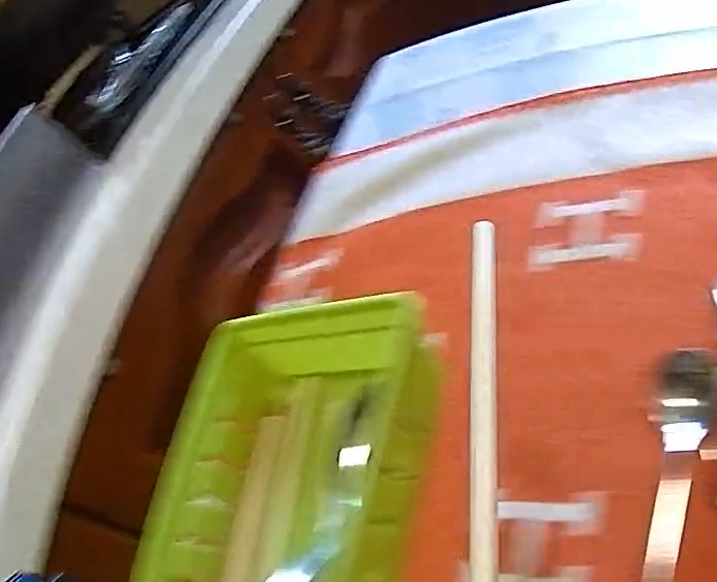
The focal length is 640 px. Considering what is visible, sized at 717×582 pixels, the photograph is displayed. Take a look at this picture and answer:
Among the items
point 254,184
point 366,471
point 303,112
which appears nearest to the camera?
point 366,471

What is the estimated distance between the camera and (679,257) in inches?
9.41

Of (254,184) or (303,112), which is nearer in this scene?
(254,184)

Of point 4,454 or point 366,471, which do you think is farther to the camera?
point 4,454

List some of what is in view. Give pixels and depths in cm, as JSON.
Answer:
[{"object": "orange H-patterned cloth", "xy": [562, 318], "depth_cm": 25.6}]

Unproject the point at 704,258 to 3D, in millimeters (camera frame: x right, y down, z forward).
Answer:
(138, -19, 232)

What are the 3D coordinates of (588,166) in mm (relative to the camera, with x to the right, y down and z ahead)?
(111, -66, 301)

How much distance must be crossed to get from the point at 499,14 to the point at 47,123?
67.0cm

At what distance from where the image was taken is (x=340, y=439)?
0.925 feet

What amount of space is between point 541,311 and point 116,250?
267 millimetres

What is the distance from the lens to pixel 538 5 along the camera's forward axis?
829mm

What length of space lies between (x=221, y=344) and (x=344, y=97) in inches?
16.17

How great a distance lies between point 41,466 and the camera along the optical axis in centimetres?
31.6

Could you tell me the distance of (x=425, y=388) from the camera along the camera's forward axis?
25.5 cm

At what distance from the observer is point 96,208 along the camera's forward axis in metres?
0.427

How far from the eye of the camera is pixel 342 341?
29.0 centimetres

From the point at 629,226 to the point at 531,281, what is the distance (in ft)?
0.168

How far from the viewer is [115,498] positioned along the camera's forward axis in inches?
14.60
